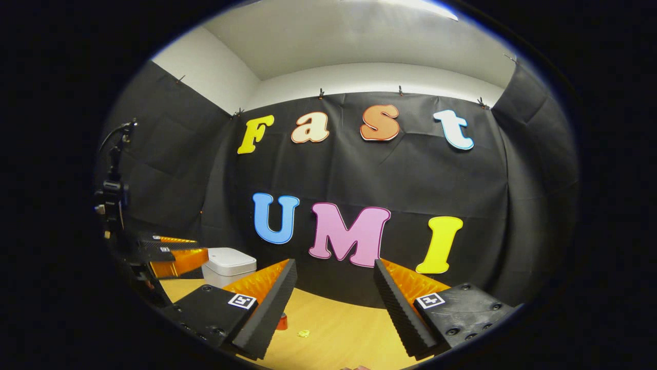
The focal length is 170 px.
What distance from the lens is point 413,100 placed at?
638mm

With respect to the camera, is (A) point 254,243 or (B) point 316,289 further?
(A) point 254,243

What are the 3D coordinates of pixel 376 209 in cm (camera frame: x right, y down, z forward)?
(17.9, 8.8, 61.1)

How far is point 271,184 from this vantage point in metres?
0.84

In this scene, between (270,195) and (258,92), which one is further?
(258,92)

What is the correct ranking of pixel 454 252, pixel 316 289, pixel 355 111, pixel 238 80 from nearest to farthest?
pixel 454 252
pixel 316 289
pixel 355 111
pixel 238 80

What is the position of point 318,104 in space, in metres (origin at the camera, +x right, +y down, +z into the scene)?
(-0.074, -0.582, 0.850)

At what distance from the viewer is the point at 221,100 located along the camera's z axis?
3.982 ft

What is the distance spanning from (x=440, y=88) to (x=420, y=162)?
2.999 ft

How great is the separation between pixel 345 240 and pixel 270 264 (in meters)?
0.49

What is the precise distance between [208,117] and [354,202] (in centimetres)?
132.7

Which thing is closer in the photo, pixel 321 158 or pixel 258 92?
pixel 321 158

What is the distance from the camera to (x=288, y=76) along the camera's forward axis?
1441 mm

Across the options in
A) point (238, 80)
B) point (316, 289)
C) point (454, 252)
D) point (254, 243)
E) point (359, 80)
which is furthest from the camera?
point (238, 80)

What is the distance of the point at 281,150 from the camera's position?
2.842 feet

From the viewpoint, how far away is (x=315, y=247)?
0.69 meters

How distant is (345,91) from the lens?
0.88 meters

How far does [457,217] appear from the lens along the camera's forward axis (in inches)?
19.04

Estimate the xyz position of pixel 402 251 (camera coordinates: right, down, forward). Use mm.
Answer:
(282, 274, 549)

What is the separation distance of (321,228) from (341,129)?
21.21 inches

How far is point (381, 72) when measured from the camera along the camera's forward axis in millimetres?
1018

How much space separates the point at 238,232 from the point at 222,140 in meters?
0.83

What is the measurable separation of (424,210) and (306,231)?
0.52m
